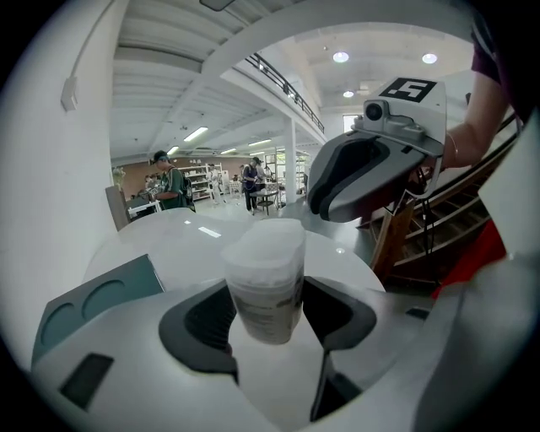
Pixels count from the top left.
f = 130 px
Q1. Give a pixel on any container, and its distance along the optical axis in cm.
A1. (266,279), 7.5 cm

